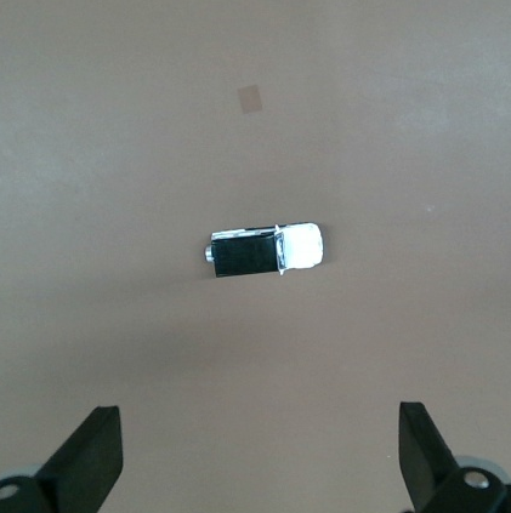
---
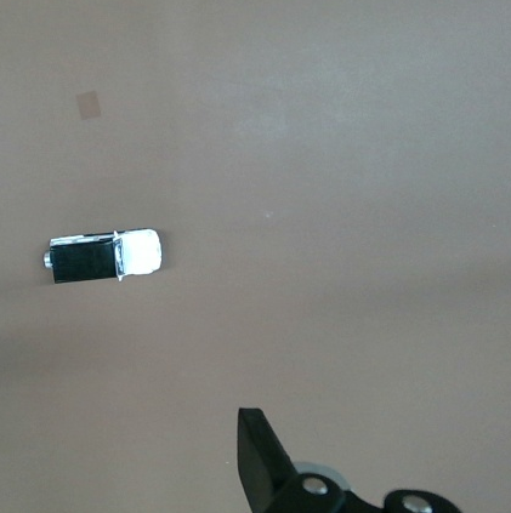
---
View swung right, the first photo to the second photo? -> yes
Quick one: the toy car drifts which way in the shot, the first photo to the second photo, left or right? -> left
